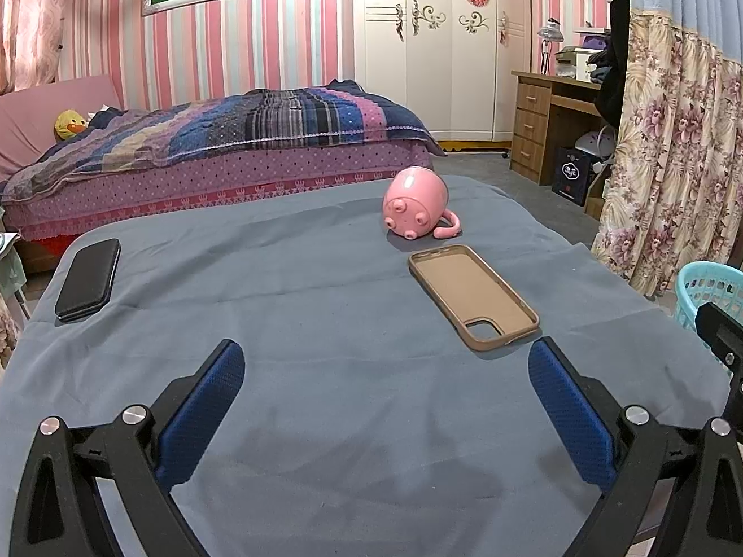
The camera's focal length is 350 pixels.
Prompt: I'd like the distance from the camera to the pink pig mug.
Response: The pink pig mug lies at roughly 0.408 m from the camera.

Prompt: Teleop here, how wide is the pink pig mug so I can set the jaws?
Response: A grasp on the pink pig mug requires a jaw opening of about 0.082 m.

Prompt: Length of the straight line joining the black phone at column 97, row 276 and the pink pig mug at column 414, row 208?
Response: The direct distance between the black phone at column 97, row 276 and the pink pig mug at column 414, row 208 works out to 0.406 m.

